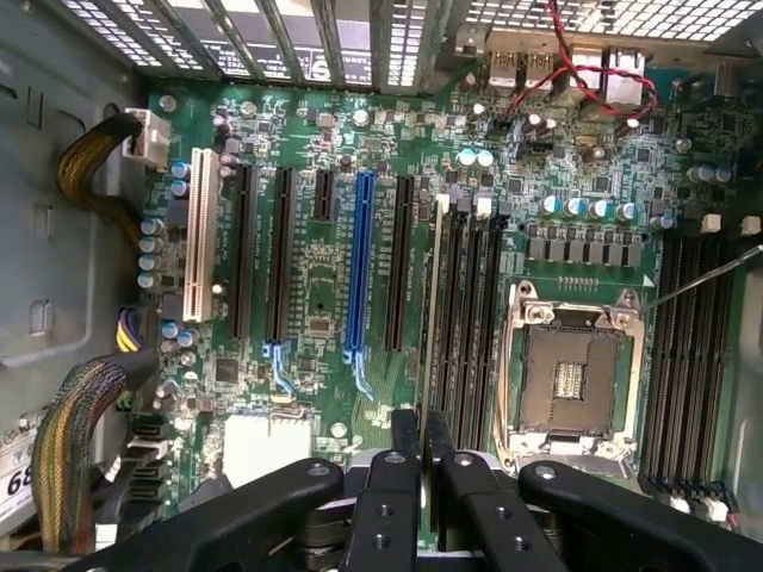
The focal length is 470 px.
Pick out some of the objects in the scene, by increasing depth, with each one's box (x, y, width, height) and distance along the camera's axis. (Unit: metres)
- braided cable bundle: [32, 359, 94, 195]; 0.164 m
- white expansion slot: [184, 148, 35, 174]; 0.227 m
- black expansion slot: [228, 164, 31, 176]; 0.232 m
- black expansion slot: [314, 169, 22, 53]; 0.234 m
- black memory slot: [266, 168, 31, 175]; 0.234 m
- black expansion slot: [385, 175, 30, 177]; 0.236 m
- blue expansion slot: [343, 172, 33, 227]; 0.239 m
- black memory slot: [470, 216, 38, 234]; 0.241 m
- green motherboard: [145, 69, 613, 436]; 0.244 m
- black memory slot: [436, 212, 30, 209]; 0.245 m
- black memory slot: [451, 217, 34, 231]; 0.245 m
- black memory slot: [641, 232, 40, 247]; 0.249 m

